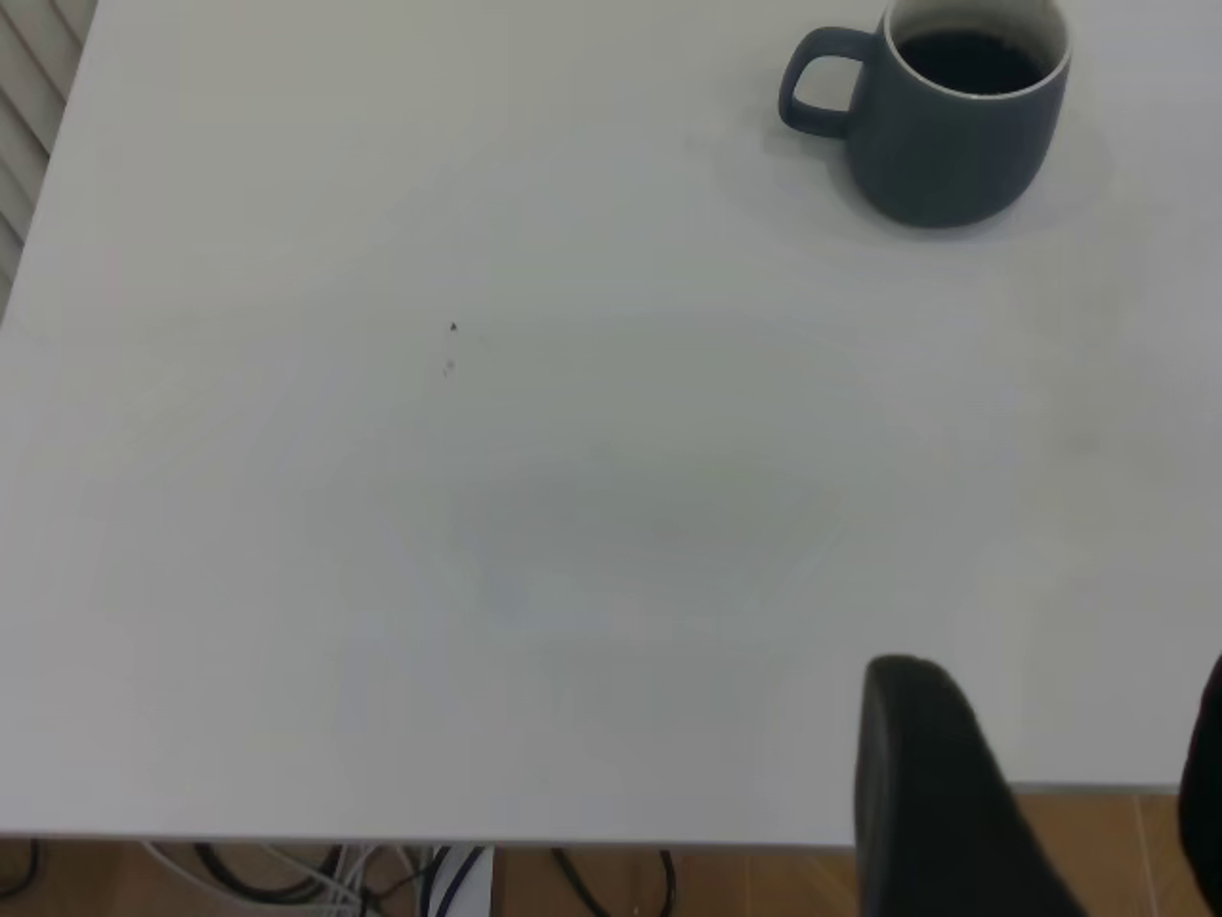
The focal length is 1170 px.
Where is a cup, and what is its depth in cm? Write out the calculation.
Pixel: (948, 125)
Opposite edges: (781, 113), (1056, 113)
Size in pixels = 1056 − 781 = 275 px
Real size ≈ 12.9 cm
Distance = focal length × real size ÷ size in pixels = 1170 × 12.9 ÷ 275 = 54.9 cm
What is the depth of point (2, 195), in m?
0.598
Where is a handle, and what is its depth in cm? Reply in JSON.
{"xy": [825, 42], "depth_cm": 54.7}
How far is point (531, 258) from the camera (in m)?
0.561
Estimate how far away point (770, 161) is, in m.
0.581
